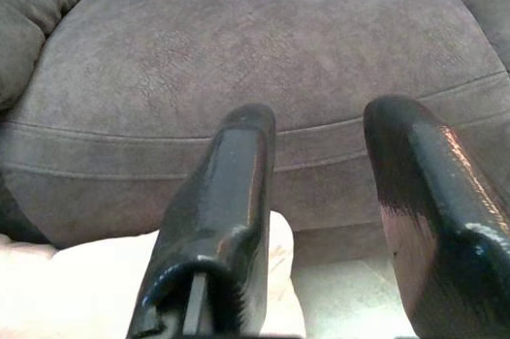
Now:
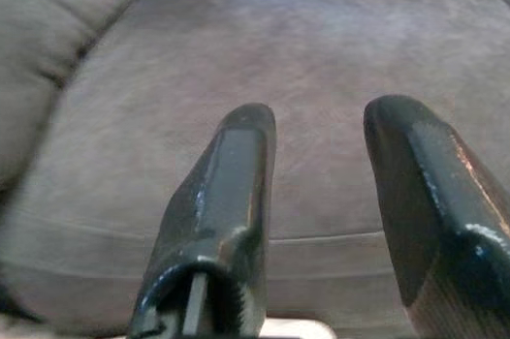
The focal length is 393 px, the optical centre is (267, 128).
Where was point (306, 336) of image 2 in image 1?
hidden
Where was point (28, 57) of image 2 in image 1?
[19, 3]
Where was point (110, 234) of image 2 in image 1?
[97, 139]
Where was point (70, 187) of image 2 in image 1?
[62, 103]
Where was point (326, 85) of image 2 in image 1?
[270, 18]
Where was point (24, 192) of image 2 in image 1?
[24, 108]
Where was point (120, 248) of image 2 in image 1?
[107, 150]
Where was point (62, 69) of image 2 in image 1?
[48, 19]
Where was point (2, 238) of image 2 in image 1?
[7, 147]
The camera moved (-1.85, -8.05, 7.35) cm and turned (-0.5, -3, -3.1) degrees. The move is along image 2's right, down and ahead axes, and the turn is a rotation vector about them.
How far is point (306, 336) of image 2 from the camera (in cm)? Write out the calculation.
Match in image 1: hidden, so can't triangulate
Depth ≈ 30.4 cm
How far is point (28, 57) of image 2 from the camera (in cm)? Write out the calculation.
Match in image 1: (19, 3)
Lens distortion: small
Corrected for the turn = (19, 3) rotated by (0.5, 3, 3.1) degrees = (53, -9)
Disparity in y = -9 − 57 = -66 px
Pixels from centre = -9 − 128 = -137 px
Depth = (focal length × move down − pixels from centre × move ahead) ÷ disparity = (393 × (-8.05) − (-137) × 7.35) ÷ (-66) = (-3163.65 − (-1006.95)) ÷ (-66) = -2156.7 ÷ (-66) = 32.7 cm
